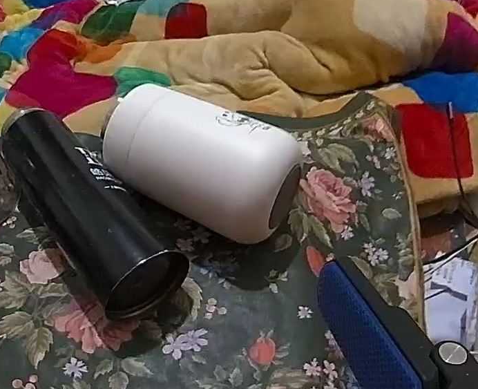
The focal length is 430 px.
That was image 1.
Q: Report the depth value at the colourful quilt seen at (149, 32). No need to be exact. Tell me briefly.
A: The depth is 73 cm.
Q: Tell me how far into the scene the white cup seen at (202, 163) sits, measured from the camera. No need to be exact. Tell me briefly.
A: 27 cm.
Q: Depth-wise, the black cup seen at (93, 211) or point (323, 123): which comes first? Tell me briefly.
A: The black cup seen at (93, 211), I think.
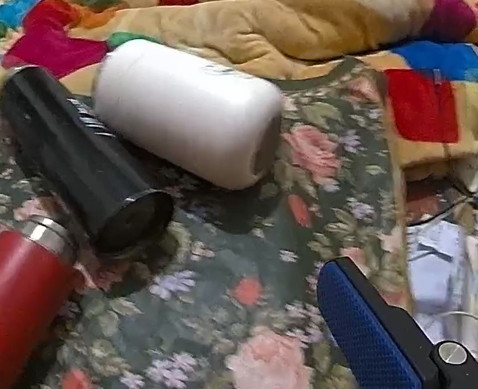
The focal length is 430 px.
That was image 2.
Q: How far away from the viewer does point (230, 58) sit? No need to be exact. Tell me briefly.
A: The depth is 62 cm.
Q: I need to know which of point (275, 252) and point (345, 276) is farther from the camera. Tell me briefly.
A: Farther: point (275, 252)
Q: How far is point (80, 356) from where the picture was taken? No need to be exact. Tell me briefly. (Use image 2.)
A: Maybe 25 cm.
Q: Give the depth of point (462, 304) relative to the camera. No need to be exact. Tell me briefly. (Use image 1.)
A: Its depth is about 46 cm.
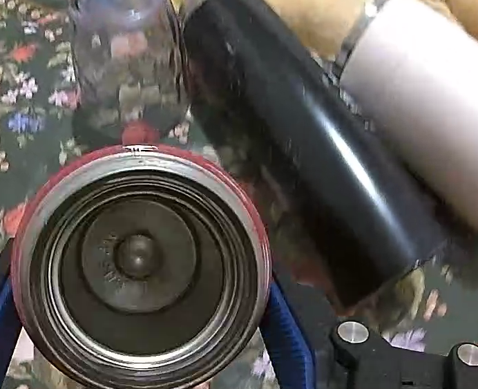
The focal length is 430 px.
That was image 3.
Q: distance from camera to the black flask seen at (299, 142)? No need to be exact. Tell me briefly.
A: About 20 cm.
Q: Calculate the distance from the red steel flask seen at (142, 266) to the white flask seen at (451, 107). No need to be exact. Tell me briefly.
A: approx 17 cm
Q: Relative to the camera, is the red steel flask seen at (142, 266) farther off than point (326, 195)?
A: no
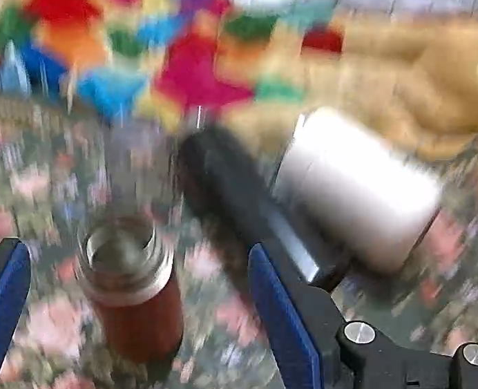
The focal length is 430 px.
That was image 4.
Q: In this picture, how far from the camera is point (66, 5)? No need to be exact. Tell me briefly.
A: Its depth is about 76 cm.
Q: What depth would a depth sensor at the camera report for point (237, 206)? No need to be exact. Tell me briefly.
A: Looks like 34 cm.
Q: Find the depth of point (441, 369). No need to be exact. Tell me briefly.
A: 7 cm.
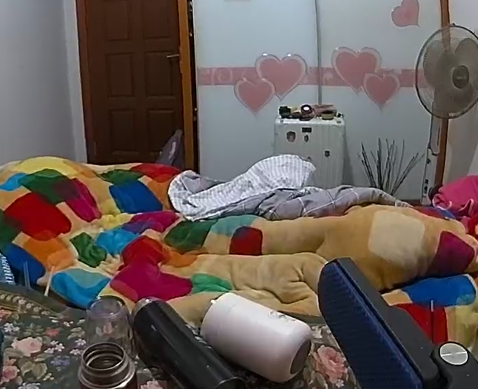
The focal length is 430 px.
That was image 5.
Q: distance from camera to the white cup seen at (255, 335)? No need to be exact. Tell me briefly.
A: Roughly 51 cm.
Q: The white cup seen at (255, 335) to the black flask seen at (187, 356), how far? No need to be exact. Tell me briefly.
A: roughly 8 cm
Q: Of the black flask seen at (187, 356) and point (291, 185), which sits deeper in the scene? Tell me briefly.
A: Point (291, 185) is farther.
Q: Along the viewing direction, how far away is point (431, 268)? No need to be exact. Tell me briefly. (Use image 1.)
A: 50 cm.
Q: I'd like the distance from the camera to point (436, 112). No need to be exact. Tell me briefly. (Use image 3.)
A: It's roughly 20 cm from the lens.
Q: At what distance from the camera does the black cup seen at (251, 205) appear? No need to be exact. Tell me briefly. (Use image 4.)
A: Depth: 34 cm.
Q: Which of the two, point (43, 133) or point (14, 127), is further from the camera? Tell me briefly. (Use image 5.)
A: I think point (43, 133).
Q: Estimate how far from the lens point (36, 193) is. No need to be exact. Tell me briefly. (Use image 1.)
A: Maybe 29 cm.
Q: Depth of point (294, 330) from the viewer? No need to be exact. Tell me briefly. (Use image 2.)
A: Approximately 27 cm.
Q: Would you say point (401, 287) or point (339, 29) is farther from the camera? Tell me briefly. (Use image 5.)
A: The farther one is point (339, 29).
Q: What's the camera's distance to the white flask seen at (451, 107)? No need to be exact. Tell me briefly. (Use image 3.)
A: The depth is 20 cm.
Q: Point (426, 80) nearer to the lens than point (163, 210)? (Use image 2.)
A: no
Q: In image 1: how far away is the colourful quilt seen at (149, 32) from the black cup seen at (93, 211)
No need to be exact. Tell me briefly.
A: ~56 cm
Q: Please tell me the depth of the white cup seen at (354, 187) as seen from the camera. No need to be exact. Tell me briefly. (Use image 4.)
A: Roughly 33 cm.
